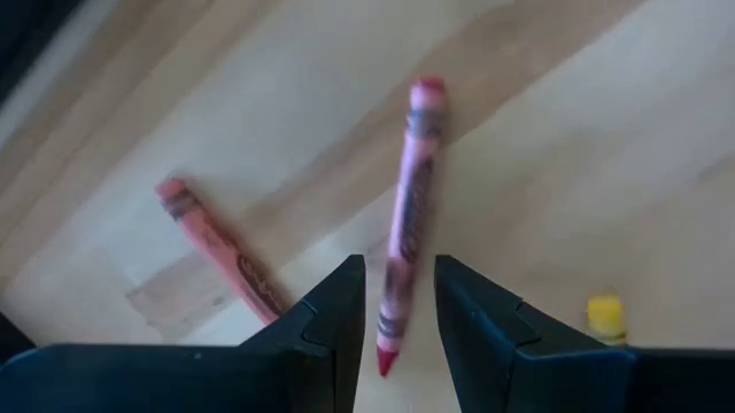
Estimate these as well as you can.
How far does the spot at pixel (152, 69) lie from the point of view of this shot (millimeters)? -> 105 mm
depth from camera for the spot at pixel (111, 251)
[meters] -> 0.127 m
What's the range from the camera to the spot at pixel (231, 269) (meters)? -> 0.119 m
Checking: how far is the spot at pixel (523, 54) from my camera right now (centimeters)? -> 9.1 cm
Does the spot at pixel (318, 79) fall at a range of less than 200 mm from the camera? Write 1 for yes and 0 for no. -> 1
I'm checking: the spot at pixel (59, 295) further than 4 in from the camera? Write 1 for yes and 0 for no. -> 1
